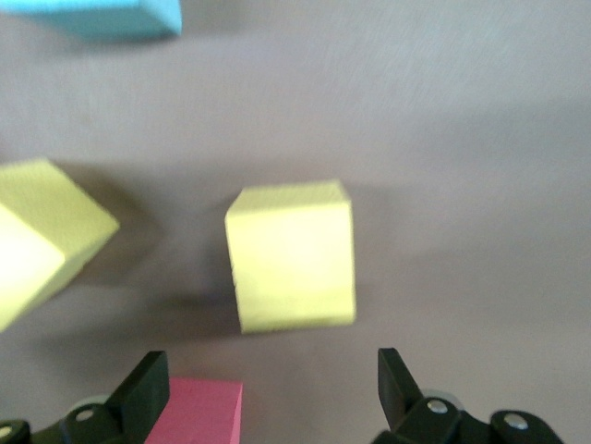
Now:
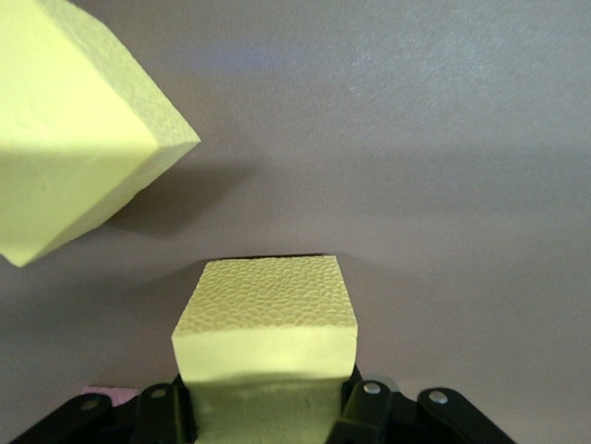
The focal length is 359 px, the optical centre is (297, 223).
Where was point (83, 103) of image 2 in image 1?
[17, 241]
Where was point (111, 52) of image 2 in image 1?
[42, 189]
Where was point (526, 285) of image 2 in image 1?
[379, 304]
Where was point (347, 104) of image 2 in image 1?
[215, 192]
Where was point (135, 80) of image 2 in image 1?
[60, 204]
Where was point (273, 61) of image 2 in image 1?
[159, 169]
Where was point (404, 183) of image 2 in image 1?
hidden
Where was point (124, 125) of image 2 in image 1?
[42, 250]
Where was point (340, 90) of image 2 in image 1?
[208, 183]
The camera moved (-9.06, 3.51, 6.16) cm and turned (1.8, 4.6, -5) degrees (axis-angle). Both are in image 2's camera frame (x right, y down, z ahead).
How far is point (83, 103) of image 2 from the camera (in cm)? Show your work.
In image 1: (17, 241)
Lens distortion: small
With the camera's turn undone = (17, 241) rotated by (-1.8, -4.6, 5) degrees = (-34, 226)
Disparity in y = 226 - 103 = 123 px
Pixels from centre = 226 - 223 = 3 px
Depth = (focal length * move down - pixels from centre * move ahead) / disparity = (359 * 3.51 - 3 * 6.16) / 123 = (1260.09 - 18.48) / 123 = 1241.61 / 123 = 10.1 cm
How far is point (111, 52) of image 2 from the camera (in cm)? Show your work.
In image 1: (42, 189)
Lens distortion: small
With the camera's turn undone = (42, 189) rotated by (-1.8, -4.6, 5) degrees = (1, 174)
Disparity in y = 174 - 52 = 122 px
Pixels from centre = 174 - 223 = -49 px
Depth = (focal length * move down - pixels from centre * move ahead) / disparity = (359 * 3.51 - (-49) * 6.16) / 122 = (1260.09 - (-301.84)) / 122 = 1561.93 / 122 = 12.8 cm
